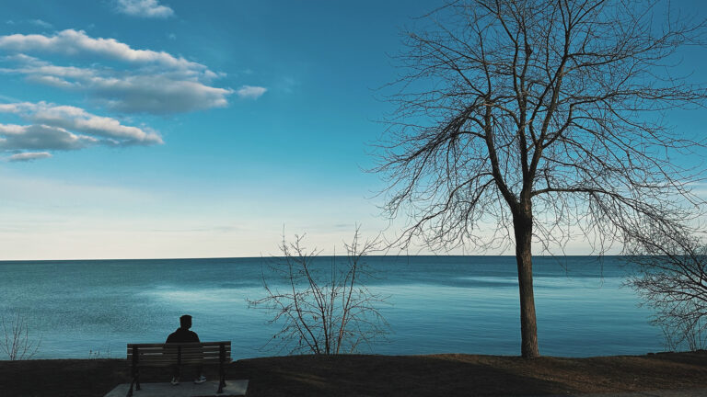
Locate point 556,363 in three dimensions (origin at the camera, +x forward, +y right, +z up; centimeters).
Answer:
(846, 349, -285)

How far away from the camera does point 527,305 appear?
8.94 metres

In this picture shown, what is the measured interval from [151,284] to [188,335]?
70.7 m

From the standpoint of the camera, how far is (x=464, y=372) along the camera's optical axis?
7.75m

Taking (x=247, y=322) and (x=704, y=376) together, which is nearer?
(x=704, y=376)

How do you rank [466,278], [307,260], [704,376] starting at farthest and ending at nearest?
1. [466,278]
2. [307,260]
3. [704,376]

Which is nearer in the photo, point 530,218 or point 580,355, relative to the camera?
point 530,218

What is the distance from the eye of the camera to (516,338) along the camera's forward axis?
2214 centimetres

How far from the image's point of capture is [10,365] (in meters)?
8.23

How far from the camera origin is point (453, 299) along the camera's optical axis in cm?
3938

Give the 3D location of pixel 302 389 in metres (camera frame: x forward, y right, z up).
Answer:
(6.82, -0.71, -2.65)

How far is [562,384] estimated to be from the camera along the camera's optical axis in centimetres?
710

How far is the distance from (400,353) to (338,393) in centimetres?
1338

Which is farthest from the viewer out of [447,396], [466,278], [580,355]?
[466,278]

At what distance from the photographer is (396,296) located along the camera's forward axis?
42.2m

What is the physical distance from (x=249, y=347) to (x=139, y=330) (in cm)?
975

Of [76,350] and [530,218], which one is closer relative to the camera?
[530,218]

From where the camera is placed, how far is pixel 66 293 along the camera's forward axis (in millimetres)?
55938

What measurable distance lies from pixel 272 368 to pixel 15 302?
49.9 m

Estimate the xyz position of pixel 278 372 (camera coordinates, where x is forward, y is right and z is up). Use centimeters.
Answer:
(771, -118, -274)

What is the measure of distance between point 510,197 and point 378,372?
3.95 meters

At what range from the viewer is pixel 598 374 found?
777cm

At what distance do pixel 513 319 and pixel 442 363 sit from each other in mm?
21129
